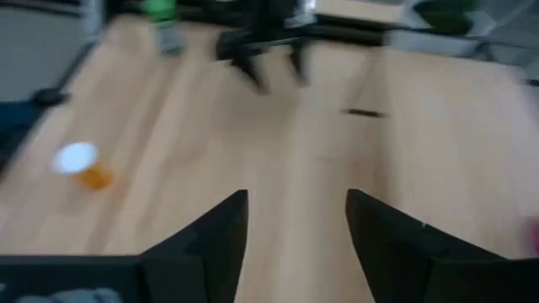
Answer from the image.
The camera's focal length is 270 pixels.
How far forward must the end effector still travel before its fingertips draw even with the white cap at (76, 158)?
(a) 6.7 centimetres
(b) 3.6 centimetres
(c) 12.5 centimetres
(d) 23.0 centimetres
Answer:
d
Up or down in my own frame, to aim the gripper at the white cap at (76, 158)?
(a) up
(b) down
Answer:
b
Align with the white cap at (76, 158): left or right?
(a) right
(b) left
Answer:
b
